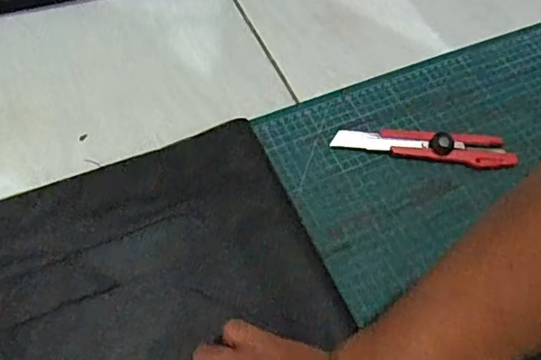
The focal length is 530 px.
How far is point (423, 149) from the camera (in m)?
0.523
